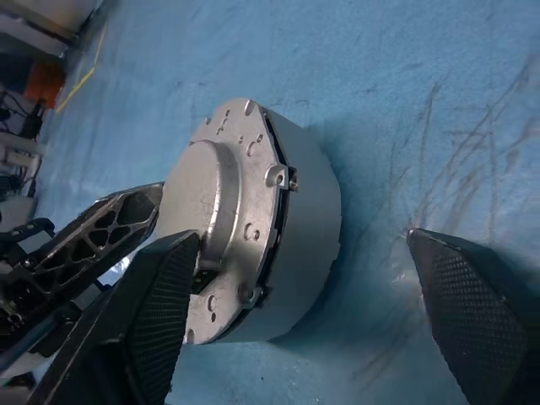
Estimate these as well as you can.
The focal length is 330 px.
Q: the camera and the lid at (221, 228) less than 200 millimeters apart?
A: yes
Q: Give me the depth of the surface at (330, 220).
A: Close to 116 millimeters.
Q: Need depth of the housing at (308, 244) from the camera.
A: The depth is 109 millimeters.
